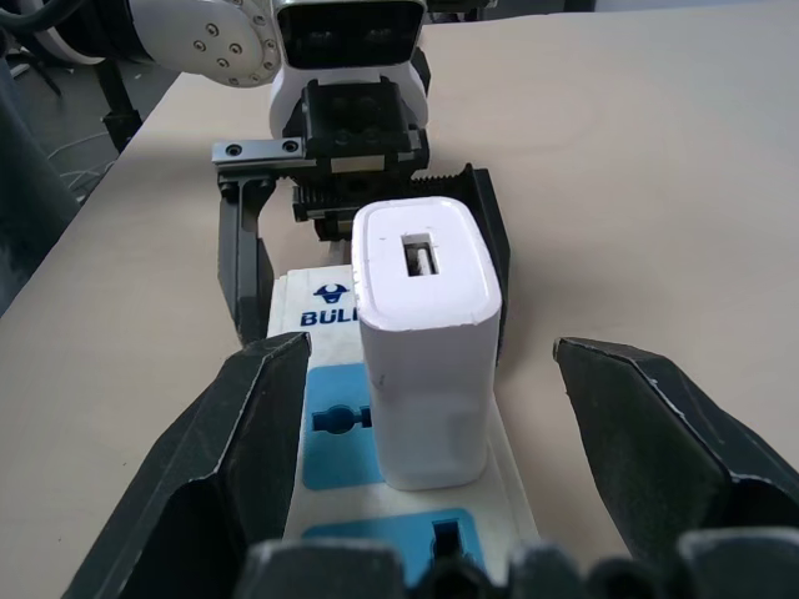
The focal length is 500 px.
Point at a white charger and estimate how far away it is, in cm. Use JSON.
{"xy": [427, 342], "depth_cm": 8.3}
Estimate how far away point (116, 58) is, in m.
0.251
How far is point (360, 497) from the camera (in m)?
0.102
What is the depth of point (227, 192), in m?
0.165
